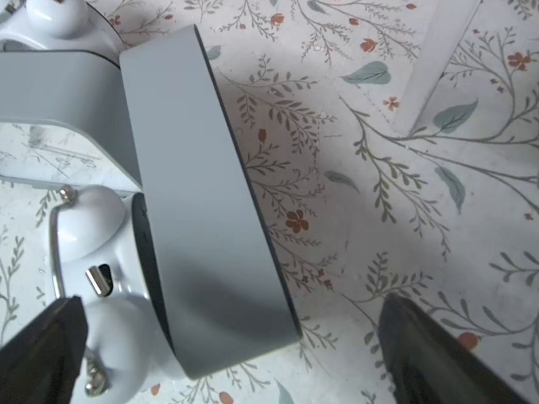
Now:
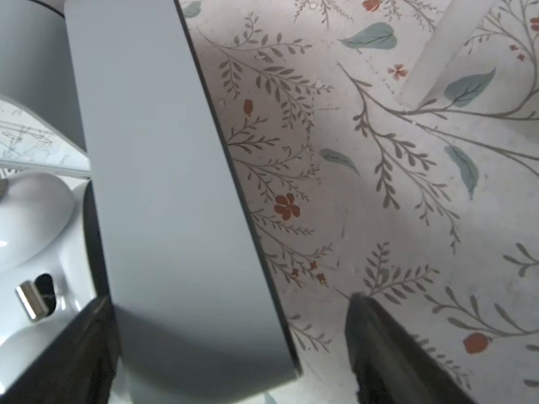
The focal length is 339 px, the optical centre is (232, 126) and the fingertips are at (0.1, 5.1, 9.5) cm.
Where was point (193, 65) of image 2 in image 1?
[216, 99]
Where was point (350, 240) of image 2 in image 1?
[353, 250]
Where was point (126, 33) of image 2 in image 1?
[166, 79]
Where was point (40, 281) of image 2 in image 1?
[102, 268]
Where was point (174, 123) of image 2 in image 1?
[204, 147]
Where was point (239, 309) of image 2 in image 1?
[256, 291]
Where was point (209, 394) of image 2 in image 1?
[231, 346]
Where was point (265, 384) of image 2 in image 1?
[276, 345]
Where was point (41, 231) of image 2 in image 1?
[102, 231]
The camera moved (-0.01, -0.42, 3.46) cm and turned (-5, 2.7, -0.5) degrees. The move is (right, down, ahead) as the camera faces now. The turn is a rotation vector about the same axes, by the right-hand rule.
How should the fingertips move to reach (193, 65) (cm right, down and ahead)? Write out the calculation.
Match in image 1: (216, 99)
Lens distortion: small
With the camera's turn undone = (216, 99) rotated by (5, -2.7, 0.5) degrees = (200, 69)
Parallax in x = 200 − 193 = 7 px, too small to triangulate
Depth by eye ≈ 11.3 cm
Right of the camera = (x − centre x) × depth ÷ focal length = (193 − 232) × 11.3 ÷ 339 = -1.3 cm
Down from the camera = (y − centre y) × depth ÷ focal length = (65 − 126) × 11.3 ÷ 339 = -2.0 cm
From the fingertips = (right, down, depth) − fingertips = (-1.3, -2.0, 11.3) − (0.1, 5.1, 9.5) = (-1.4, -7.1, 1.8) cm
Would closing now pinch that exact spot? no
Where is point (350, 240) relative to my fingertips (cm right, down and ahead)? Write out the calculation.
Match in image 1: (353, 250)
Lens distortion: small, but non-square pixels can throw off triangulation
Depth by eye ≈ 18.3 cm
Right of the camera ≈ 6.4 cm
Down from the camera ≈ 5.8 cm
From the fingertips = (right, down, depth) − fingertips = (6.4, 5.8, 18.3) − (0.1, 5.1, 9.5) = (6.3, 0.7, 8.8) cm
Would closing now pinch that exact spot? no
